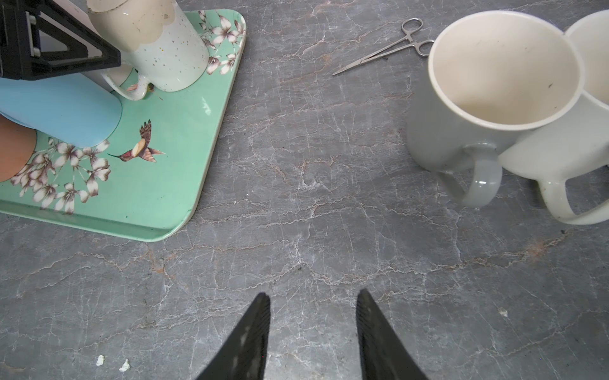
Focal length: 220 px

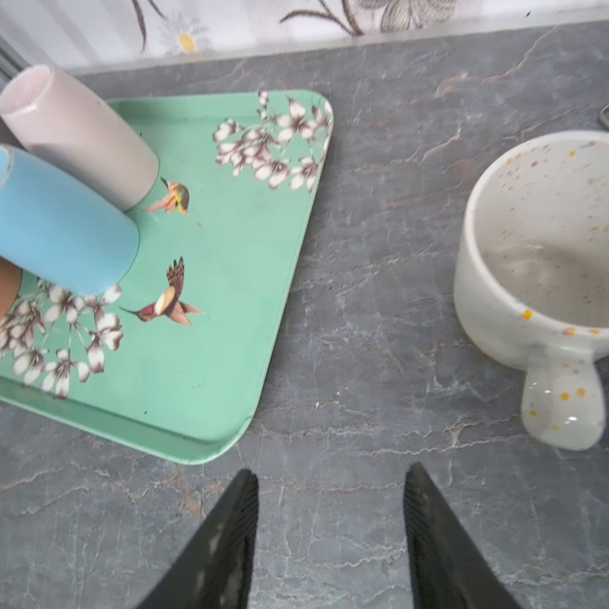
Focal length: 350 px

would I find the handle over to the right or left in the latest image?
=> right
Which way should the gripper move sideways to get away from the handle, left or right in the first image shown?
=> left
